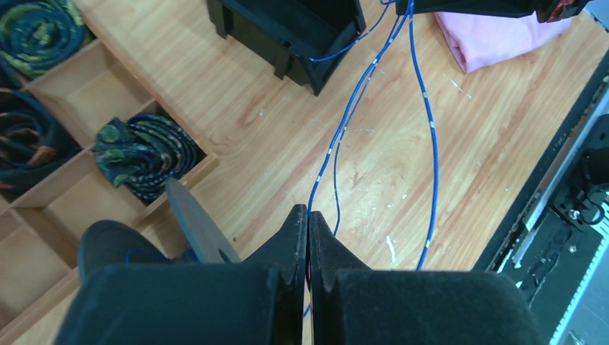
What's the distance from my viewpoint to point (593, 241)? Measure in inches. Tell me briefly. Approximately 18.3 inches.
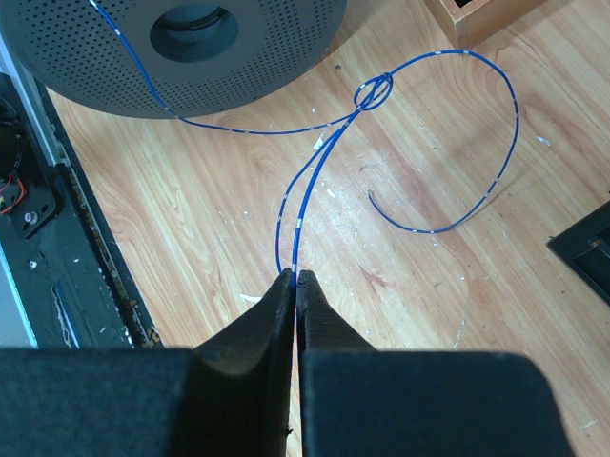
What's the distance from my viewpoint to point (593, 347)? Measure in inches. Tell me briefly. Approximately 9.8 inches.
